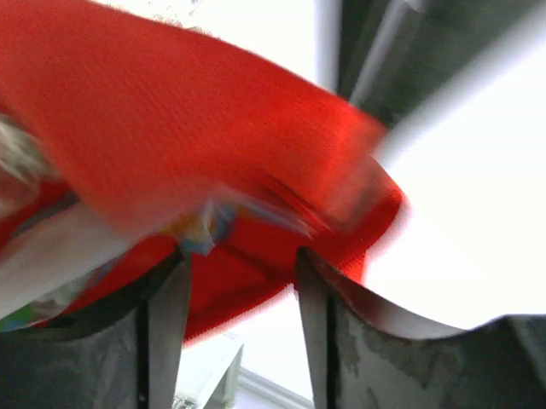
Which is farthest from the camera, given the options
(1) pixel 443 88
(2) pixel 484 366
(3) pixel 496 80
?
(3) pixel 496 80

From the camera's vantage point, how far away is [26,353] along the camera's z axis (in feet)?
0.135

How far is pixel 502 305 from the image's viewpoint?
19.94 inches

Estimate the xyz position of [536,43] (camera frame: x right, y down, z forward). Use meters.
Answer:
(0.263, -0.163, 0.391)

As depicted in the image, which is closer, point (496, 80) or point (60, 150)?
point (60, 150)

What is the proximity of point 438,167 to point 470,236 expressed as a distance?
10.0cm

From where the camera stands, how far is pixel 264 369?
0.746 meters

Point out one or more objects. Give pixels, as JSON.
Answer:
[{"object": "packets", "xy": [42, 264]}]

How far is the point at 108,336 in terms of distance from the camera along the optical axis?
6.1cm

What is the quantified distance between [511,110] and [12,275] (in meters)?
0.478

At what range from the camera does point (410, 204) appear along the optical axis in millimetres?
506

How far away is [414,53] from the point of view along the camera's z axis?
0.075 metres

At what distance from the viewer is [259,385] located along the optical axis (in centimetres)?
74.5

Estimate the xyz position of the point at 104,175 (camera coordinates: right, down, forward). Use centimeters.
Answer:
(-4.4, -0.8, 9.3)

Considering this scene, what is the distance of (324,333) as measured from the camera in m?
0.095

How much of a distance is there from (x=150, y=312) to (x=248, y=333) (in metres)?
0.683

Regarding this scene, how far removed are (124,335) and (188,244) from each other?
0.080m

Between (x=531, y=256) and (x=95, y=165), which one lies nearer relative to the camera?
(x=95, y=165)
